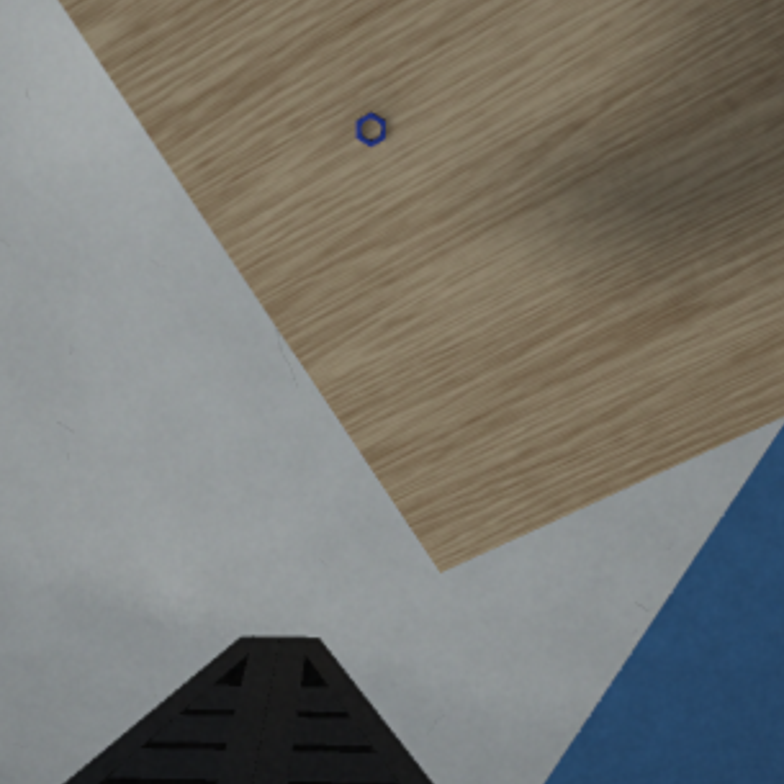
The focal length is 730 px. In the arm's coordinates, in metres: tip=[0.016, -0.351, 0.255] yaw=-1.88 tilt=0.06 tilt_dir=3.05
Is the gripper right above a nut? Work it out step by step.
Nut: at (379, 137)
Spot straight below the gripper: (344, 200)
Gap right in the image ≈ 0.015 m
Gap up in the image ≈ 0.029 m
Image right, in the arm's axes = (cos(yaw), sin(yaw)) = (cos(-1.88), sin(-1.88)) = (-0.304, -0.953)
Image up, in the arm's axes = (-sin(yaw), cos(yaw)) = (0.953, -0.304)
Move = gap right × image right + gap up × image up = 0.015 × (-0.304, -0.953) + 0.029 × (0.953, -0.304) = (0.023, -0.023) m
Target = tip + move = (0.016, -0.351) + (0.023, -0.023) = (0.039, -0.374) m
Length of the move = √(0.023² + (-0.023)²) = 0.033 m
Lined up (within 0.02 m)? 0.033 ≥ 0.02, so no
